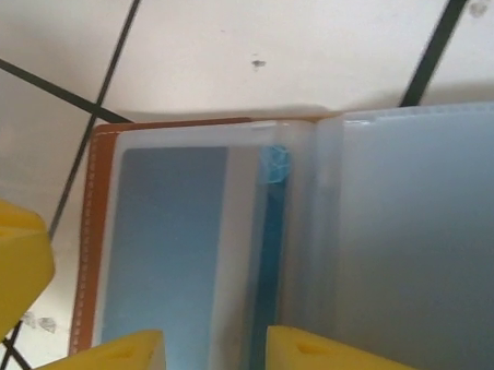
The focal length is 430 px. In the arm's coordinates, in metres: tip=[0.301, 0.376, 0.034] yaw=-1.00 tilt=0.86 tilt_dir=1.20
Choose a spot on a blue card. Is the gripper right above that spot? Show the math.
Blue card: at (270, 241)
Where the gripper would land: (238, 344)
Error right in the picture ≈ 0.009 m
Error up in the picture ≈ 0.023 m
Picture right, in the arm's axes = (cos(yaw), sin(yaw)) = (cos(-1.00), sin(-1.00)) = (0.540, -0.841)
Picture up, in the arm's axes = (-sin(yaw), cos(yaw)) = (0.841, 0.540)
Move = error right * picture right + error up * picture up = 0.009 * (0.540, -0.841) + 0.023 * (0.841, 0.540) = (0.024, 0.005) m
Target = tip + move = (0.301, 0.376) + (0.024, 0.005) = (0.325, 0.381) m
Distance to move = sqrt(0.024^2 + 0.005^2) = 0.025 m
Lined up (within 0.02 m)? 0.025 >= 0.02, so no
